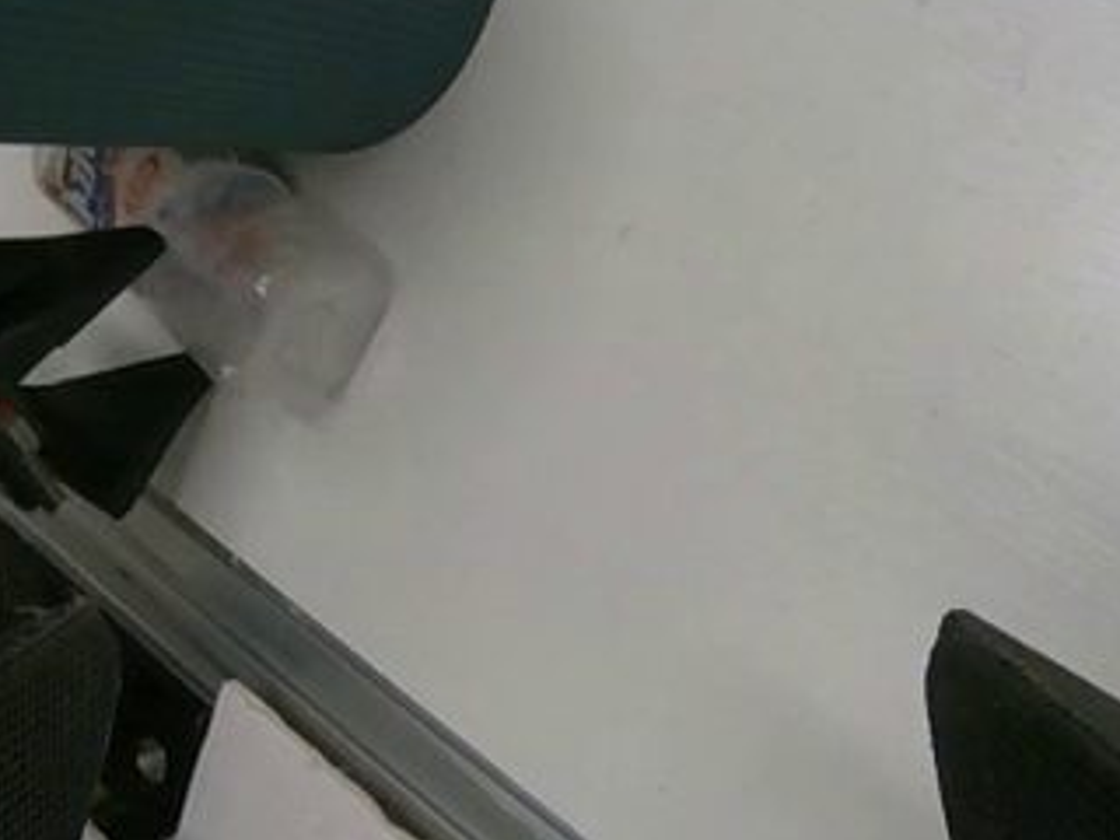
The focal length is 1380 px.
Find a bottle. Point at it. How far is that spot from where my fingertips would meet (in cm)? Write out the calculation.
Where the fingertips would meet: pixel (516, 629), depth: about 14.9 cm
Bottle: pixel (267, 281), depth: about 51.1 cm
Forward = object depth - fingertip depth = 51.1 - 14.9 = 36.2 cm
Right of the fingertips: about -10.8 cm
Down from the fingertips: about -8.9 cm
Straight-line distance = sqrt(forward^2 + right^2 + down^2) = sqrt(36.2^2 + (-10.8)^2 + (-8.9)^2) = 38.8 cm
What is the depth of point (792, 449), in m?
0.438
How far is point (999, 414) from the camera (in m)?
0.398
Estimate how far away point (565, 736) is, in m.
0.500
